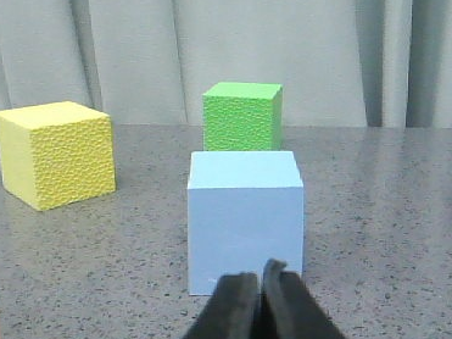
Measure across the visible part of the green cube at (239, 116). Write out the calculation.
Real span ≈ 6.7 cm
Opposite edges: (204, 116), (280, 116)
Apparent span = 280 - 204 = 76 px
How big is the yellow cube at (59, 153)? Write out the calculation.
Real span ≈ 8.3 cm
Opposite edges: (0, 163), (112, 146)
Apparent span = √((112 - 0)² + (163 - 146)²) = 113 px
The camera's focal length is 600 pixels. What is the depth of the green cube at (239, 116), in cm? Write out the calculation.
Depth = focal length × real span / apparent span = 600 × 6.7 / 76 = 52.9 cm
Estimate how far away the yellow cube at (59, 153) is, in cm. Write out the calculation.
Depth = focal length × real span / apparent span = 600 × 8.3 / 113 = 44.1 cm
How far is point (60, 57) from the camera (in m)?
0.620
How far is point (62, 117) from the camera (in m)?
0.424
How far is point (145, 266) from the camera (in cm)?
34.3
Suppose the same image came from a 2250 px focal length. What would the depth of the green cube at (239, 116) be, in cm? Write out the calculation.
Depth = focal length × real span / apparent span = 2250 × 6.7 / 76 = 198.4 cm
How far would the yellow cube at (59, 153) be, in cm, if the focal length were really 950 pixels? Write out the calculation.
Depth = focal length × real span / apparent span = 950 × 8.3 / 113 = 69.8 cm
